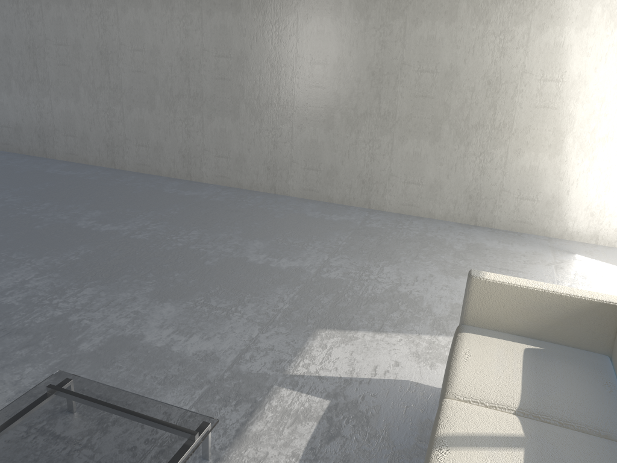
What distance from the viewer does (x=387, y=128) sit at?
16.1ft

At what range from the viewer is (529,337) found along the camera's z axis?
226 cm

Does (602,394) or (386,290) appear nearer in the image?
(602,394)

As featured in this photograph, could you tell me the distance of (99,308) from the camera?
3029 millimetres

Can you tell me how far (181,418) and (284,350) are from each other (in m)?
0.88

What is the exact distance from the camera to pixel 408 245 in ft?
14.1

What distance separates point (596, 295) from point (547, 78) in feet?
9.03

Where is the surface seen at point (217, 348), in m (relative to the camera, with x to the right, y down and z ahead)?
(-0.46, 0.59, 2.71)

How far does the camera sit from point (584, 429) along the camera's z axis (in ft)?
5.65

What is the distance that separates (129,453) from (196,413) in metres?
0.28

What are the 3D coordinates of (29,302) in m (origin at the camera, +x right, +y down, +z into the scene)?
(-1.59, 0.40, 3.06)

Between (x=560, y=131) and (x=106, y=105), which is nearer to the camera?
(x=560, y=131)

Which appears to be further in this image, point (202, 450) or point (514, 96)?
point (514, 96)

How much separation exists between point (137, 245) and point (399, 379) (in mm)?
2291

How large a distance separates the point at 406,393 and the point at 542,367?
65 cm

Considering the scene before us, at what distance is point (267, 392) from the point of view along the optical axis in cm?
240

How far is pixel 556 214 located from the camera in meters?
4.62

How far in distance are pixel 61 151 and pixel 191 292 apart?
3.97 meters

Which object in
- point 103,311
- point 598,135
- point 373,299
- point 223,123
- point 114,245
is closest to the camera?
point 103,311

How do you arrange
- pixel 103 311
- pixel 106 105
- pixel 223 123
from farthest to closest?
pixel 106 105 → pixel 223 123 → pixel 103 311

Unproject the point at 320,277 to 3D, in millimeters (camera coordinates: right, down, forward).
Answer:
(84, 308, 3615)

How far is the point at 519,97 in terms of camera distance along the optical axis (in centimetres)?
445

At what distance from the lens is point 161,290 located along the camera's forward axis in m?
3.29
